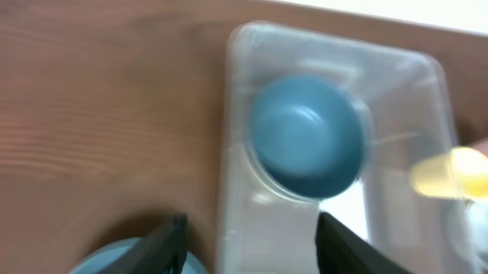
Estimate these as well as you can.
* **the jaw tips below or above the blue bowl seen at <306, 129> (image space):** below
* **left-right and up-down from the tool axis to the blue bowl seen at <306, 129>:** right by 93mm / down by 85mm
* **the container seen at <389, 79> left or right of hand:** right
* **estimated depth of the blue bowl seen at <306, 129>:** 380mm
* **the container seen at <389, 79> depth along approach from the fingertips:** 296mm
